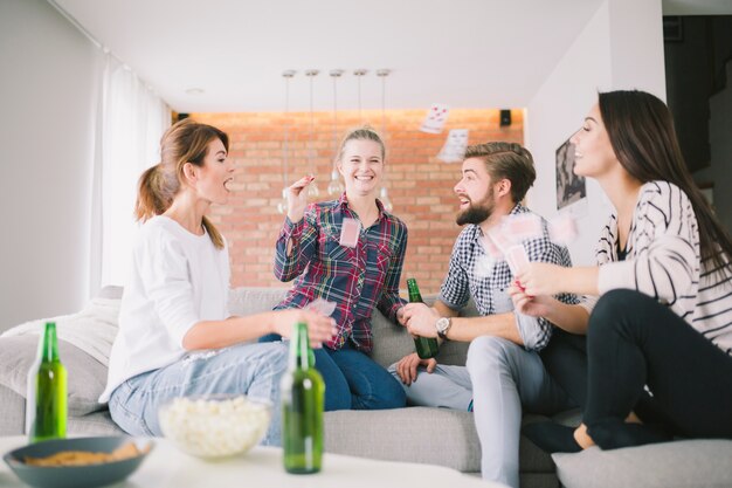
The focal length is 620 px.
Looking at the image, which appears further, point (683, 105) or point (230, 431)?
point (683, 105)

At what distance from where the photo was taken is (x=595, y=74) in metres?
4.11

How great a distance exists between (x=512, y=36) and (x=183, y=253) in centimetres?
352

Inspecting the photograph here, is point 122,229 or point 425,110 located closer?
point 122,229

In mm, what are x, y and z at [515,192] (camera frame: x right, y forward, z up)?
(519, 2156, 179)

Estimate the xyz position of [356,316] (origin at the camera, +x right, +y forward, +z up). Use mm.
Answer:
(-35, 2188, -256)

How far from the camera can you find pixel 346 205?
7.44ft

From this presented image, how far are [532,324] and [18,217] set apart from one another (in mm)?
3172

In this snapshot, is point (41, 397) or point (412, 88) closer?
point (41, 397)

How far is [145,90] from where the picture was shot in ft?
18.1

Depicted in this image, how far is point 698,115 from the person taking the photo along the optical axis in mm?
5422

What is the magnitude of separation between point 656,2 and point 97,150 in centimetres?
397

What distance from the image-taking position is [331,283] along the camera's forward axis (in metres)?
2.17

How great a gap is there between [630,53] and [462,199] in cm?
232

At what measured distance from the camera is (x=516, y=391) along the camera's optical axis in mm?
1691

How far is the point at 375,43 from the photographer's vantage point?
4559 millimetres

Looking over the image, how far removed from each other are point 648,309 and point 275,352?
86 centimetres

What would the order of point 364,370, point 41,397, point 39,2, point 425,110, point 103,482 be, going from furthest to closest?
point 425,110 → point 39,2 → point 364,370 → point 41,397 → point 103,482

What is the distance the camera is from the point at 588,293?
1.50 metres

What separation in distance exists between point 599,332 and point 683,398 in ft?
0.78

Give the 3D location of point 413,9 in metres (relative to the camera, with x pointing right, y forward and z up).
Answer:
(0.30, 3.97, 1.50)

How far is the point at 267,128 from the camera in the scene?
257 inches

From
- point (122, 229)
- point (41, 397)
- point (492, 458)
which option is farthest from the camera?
point (122, 229)
